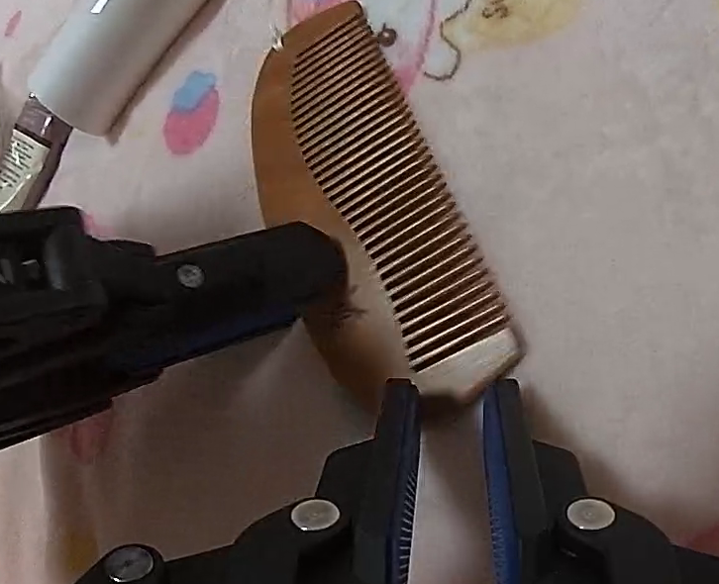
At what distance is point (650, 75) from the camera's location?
0.382 ft

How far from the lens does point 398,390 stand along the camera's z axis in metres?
0.115

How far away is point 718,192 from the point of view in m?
0.105

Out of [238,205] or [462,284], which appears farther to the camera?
[238,205]

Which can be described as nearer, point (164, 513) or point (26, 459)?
point (164, 513)

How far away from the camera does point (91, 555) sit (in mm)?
174

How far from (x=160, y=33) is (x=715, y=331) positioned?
0.692ft

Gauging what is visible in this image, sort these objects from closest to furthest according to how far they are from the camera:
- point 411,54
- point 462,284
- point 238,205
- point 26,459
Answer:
point 462,284, point 411,54, point 238,205, point 26,459

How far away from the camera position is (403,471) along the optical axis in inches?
3.67

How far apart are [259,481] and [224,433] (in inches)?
0.67

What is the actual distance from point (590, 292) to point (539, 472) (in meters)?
0.042

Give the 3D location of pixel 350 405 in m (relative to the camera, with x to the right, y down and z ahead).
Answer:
(-0.002, 0.026, 0.139)

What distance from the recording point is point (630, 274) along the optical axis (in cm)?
11.1

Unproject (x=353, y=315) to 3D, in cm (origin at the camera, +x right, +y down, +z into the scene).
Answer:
(-0.2, 0.5, 14.0)

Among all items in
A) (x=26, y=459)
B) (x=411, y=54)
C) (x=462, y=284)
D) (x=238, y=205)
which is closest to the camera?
(x=462, y=284)

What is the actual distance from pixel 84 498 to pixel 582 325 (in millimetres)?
164

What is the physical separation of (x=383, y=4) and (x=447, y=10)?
0.022 metres

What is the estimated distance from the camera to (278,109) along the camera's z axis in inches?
6.65

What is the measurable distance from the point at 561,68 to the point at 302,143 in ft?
0.230

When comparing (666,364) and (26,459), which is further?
(26,459)

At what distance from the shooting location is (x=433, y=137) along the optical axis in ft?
0.462

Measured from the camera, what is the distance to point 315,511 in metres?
0.083

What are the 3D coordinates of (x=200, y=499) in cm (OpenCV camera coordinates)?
(-4.4, 5.6, 15.6)
